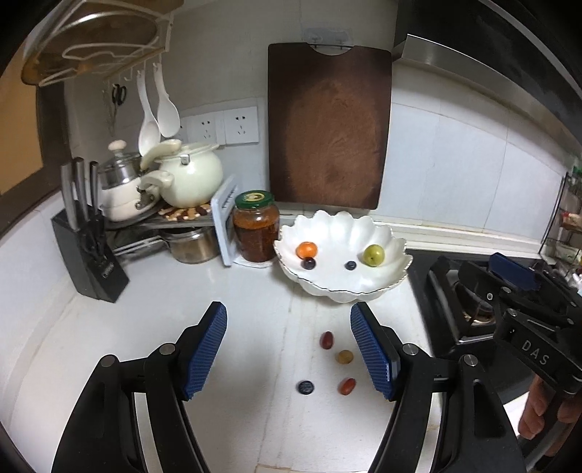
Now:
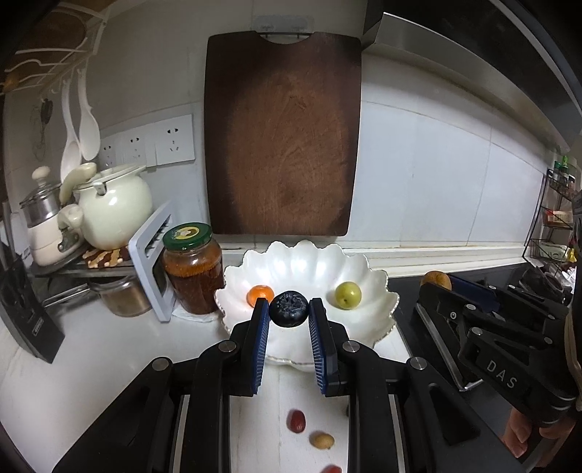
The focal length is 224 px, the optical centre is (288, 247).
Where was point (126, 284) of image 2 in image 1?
[197, 235]
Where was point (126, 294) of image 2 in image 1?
[193, 245]
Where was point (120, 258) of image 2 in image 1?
[197, 214]
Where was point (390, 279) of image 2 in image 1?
[411, 250]
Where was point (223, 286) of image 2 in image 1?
[279, 239]
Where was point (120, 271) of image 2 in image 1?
[198, 223]
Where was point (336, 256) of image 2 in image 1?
[368, 226]
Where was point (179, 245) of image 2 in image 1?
[249, 205]
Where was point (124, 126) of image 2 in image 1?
[195, 111]
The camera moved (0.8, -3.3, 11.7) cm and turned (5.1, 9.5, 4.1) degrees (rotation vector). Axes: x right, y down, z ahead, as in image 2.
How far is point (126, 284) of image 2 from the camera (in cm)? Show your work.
In image 1: (197, 235)
Lens distortion: too large to triangulate
Estimated depth ~ 30.2 cm
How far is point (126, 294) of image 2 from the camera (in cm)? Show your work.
In image 1: (193, 245)
Lens distortion: too large to triangulate
Estimated depth ~ 31.2 cm
